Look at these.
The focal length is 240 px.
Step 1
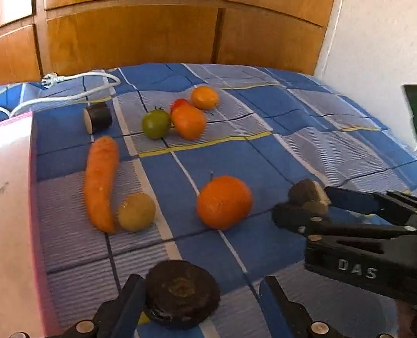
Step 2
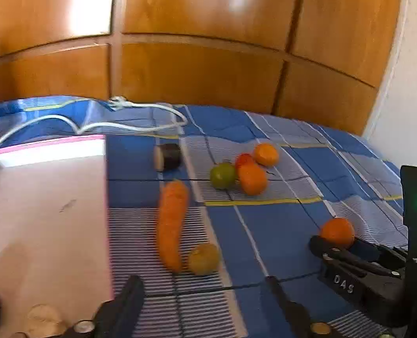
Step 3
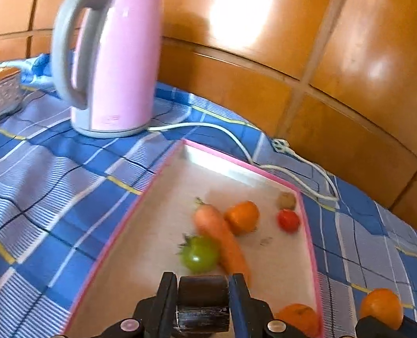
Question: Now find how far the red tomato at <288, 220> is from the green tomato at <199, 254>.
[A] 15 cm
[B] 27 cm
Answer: [A] 15 cm

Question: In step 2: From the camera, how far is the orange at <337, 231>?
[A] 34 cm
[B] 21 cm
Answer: [B] 21 cm

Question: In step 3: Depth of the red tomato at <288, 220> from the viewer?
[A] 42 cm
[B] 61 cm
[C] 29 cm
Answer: [C] 29 cm

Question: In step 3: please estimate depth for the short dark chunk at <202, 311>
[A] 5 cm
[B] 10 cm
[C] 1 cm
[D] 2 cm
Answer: [B] 10 cm

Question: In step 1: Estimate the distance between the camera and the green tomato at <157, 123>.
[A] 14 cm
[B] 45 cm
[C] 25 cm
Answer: [C] 25 cm

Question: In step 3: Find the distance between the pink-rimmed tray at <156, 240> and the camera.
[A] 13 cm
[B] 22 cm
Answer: [B] 22 cm

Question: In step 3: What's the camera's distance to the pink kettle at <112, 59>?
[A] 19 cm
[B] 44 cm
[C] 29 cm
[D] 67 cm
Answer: [C] 29 cm

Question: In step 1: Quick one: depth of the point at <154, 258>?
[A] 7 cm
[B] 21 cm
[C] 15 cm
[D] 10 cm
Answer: [C] 15 cm

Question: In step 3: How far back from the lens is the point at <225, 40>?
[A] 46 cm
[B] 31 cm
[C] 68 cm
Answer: [A] 46 cm

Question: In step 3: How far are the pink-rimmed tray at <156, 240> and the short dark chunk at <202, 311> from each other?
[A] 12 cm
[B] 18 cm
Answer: [A] 12 cm

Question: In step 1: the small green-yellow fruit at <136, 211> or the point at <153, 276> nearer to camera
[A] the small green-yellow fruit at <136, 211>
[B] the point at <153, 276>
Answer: [B] the point at <153, 276>

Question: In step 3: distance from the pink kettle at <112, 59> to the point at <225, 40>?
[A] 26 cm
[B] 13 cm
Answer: [A] 26 cm

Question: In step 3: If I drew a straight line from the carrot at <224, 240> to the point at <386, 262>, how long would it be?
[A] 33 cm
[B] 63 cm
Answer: [A] 33 cm

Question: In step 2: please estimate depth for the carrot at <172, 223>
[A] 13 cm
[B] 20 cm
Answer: [B] 20 cm

